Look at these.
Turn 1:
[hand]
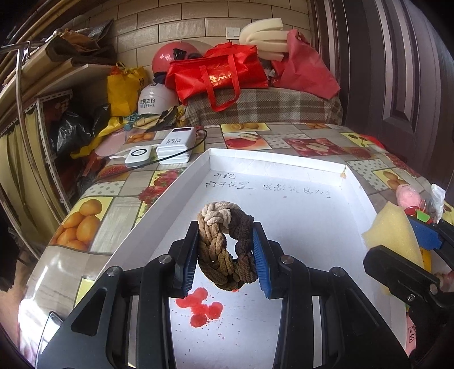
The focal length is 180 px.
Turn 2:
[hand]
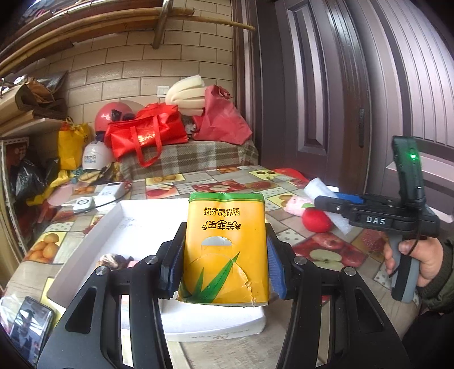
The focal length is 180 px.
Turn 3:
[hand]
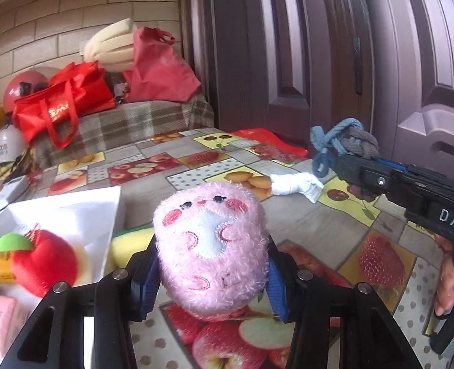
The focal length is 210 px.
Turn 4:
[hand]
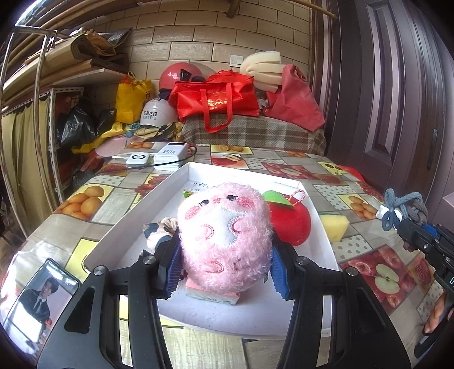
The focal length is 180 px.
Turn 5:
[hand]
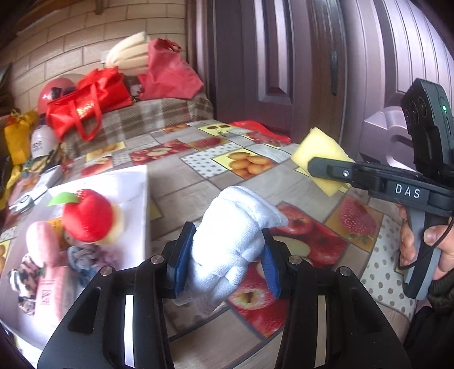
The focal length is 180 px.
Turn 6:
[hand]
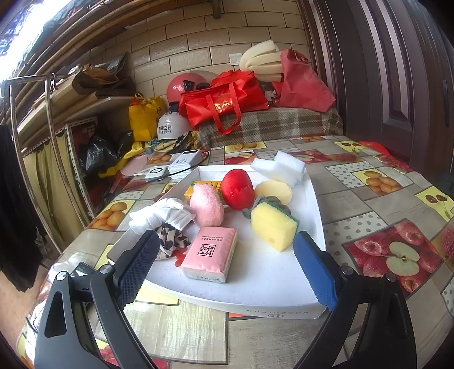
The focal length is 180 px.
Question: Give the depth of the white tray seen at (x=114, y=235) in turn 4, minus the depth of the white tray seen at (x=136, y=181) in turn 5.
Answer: -0.112 m

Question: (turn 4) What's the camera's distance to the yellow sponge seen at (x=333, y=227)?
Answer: 0.219 m

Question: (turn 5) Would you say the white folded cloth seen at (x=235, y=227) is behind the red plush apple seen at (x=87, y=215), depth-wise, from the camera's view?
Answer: Nope

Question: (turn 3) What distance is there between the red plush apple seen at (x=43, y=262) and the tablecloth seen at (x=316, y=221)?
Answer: 0.307 m

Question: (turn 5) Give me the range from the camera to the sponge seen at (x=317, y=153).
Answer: 0.142 m

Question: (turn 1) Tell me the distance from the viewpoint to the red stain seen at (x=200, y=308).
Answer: 0.120 m

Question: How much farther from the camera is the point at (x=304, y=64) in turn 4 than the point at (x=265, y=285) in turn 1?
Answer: 0.854 m

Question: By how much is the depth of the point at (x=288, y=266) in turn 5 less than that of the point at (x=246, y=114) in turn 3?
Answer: 0.853 m

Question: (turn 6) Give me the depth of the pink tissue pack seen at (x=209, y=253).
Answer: 0.184 m

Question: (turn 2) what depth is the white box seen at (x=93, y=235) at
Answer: 0.236 m

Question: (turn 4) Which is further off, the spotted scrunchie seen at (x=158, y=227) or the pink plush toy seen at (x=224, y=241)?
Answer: The spotted scrunchie

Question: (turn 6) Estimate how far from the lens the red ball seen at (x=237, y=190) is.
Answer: 0.268 m

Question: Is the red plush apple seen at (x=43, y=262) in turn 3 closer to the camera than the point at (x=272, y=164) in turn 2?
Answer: Yep

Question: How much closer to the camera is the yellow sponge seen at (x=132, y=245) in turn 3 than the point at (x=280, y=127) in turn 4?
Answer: 0.593 m

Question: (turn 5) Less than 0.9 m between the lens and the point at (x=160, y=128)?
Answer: Yep

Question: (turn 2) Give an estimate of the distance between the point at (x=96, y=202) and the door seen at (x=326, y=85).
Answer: 1.064 m

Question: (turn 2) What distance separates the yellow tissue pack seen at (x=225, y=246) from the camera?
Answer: 0.093 m

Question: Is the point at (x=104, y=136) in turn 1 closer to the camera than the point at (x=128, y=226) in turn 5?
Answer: Nope

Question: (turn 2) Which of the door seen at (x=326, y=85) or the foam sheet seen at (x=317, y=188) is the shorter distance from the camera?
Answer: The foam sheet

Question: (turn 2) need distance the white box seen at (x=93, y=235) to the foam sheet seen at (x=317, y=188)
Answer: 0.364 m

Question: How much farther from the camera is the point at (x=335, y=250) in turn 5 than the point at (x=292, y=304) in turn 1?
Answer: 0.119 m

